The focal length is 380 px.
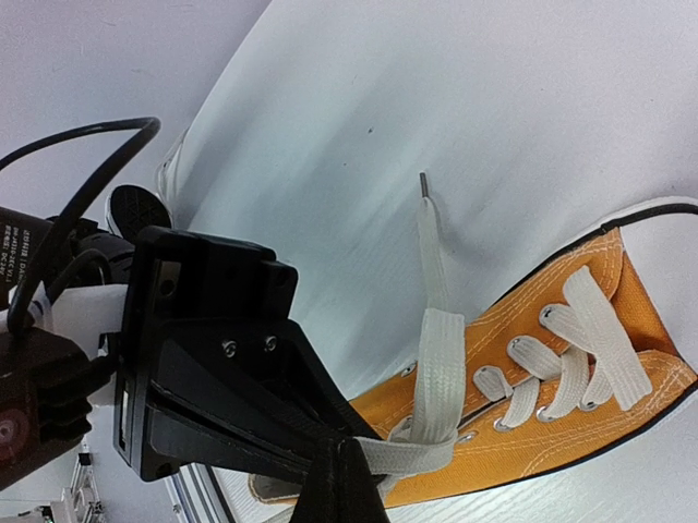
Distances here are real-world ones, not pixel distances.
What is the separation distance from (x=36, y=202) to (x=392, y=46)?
0.59 metres

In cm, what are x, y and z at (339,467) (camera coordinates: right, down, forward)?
(0.0, 4.7, 7.7)

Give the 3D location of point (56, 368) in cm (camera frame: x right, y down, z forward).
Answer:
(-7.4, 2.8, 7.6)

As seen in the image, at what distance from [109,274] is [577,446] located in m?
0.20

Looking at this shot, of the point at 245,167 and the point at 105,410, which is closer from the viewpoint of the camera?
the point at 245,167

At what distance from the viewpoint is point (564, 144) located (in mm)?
169

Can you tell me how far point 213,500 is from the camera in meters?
0.30

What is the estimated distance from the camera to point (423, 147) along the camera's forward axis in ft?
0.75

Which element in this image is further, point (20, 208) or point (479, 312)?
point (20, 208)

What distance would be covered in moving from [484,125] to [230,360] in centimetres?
18.7

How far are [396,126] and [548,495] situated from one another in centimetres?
24.2

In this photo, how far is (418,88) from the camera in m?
0.24

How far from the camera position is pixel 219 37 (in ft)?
1.51

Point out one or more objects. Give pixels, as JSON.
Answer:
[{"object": "flat white strand", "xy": [434, 349]}]

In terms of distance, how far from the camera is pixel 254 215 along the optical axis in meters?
0.34

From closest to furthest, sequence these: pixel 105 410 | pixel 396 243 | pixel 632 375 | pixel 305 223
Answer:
pixel 632 375 → pixel 396 243 → pixel 305 223 → pixel 105 410

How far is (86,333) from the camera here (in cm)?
11.0

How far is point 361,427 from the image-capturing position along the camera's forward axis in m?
0.12
